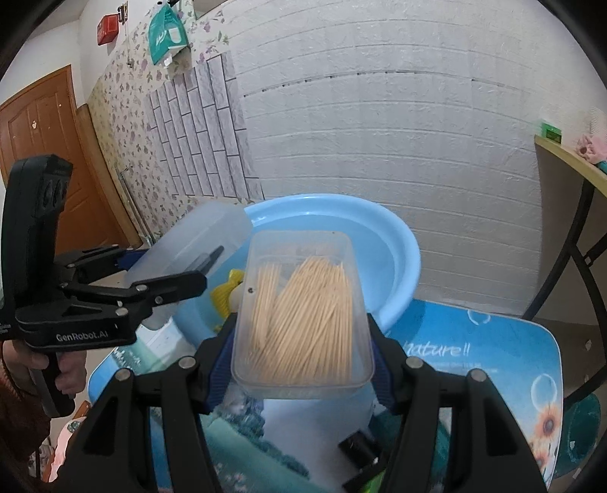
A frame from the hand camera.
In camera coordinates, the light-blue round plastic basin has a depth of 23.0 cm.
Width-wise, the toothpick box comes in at 6.1 cm.
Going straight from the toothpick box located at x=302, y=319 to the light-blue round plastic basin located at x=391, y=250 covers 15.7 cm.
